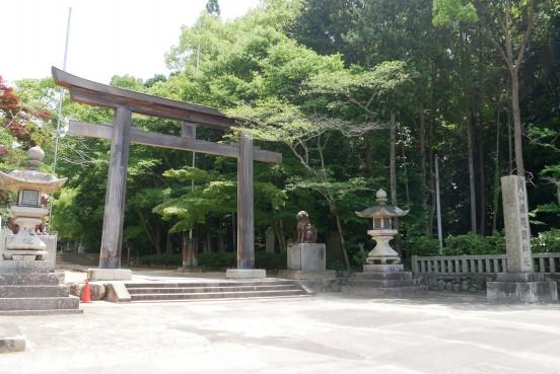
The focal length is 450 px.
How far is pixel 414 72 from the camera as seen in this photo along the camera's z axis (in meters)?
16.5

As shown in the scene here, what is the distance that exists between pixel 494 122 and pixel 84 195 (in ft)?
71.0

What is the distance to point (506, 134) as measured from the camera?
21.6 meters

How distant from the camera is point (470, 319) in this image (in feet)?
26.0

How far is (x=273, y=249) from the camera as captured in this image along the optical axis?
918 inches

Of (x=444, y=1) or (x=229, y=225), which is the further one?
(x=229, y=225)

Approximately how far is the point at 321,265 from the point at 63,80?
9804 mm

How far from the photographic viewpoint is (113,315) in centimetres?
846

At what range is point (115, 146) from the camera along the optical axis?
43.1 feet

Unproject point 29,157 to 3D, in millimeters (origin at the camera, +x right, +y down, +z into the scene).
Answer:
(-5573, -656, 10133)

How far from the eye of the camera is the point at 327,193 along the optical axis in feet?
51.9

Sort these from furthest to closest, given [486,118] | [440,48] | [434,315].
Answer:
1. [486,118]
2. [440,48]
3. [434,315]

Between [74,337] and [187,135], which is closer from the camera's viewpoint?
[74,337]

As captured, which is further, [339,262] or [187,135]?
[339,262]

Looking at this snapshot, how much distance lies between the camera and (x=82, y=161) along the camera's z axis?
22.4 metres

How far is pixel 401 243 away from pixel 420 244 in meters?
0.98

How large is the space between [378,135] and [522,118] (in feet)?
24.7

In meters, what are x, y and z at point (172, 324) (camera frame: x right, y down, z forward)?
(-1.73, 2.23, 7.37)

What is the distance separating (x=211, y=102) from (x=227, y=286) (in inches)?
352

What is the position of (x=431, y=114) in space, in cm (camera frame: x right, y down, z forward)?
(688, -331, 2048)

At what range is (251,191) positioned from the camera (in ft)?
50.2

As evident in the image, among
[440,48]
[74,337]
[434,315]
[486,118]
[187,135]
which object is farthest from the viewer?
[486,118]

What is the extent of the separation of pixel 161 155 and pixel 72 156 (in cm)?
462
